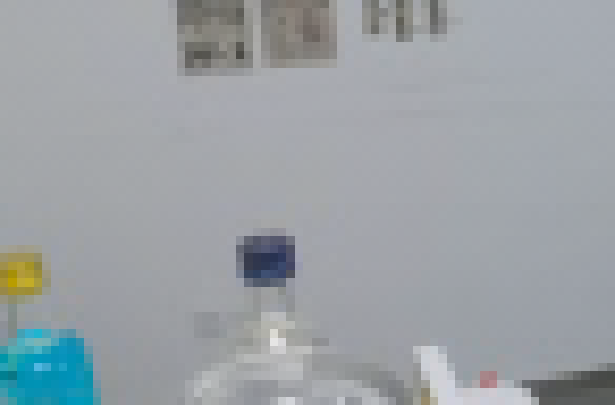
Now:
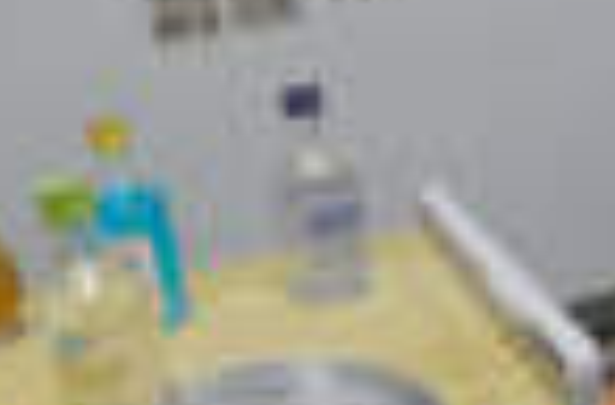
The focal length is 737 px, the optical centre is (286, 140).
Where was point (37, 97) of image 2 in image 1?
[56, 115]
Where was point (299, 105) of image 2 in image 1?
[263, 268]
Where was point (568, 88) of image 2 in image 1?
[606, 152]
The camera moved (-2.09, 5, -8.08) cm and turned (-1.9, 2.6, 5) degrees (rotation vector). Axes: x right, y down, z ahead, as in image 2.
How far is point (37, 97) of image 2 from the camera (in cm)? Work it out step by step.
Match in image 1: (56, 115)
Lens distortion: too large to triangulate
Estimated depth ≈ 198.4 cm
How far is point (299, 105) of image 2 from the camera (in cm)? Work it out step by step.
Match in image 1: (263, 268)
Lens distortion: small
Without the rotation = (263, 268) rotated by (1.9, -2.6, -5) degrees = (240, 246)
Shift in y = 246 − 105 = 141 px
Pixels from centre = 246 − 140 = 106 px
Depth = (focal length × move down − pixels from centre × move ahead) ÷ shift = (737 × 5 − 106 × (-8.08)) ÷ 141 = (3685 − (-856.48)) ÷ 141 = 4541.48 ÷ 141 = 32.2 cm
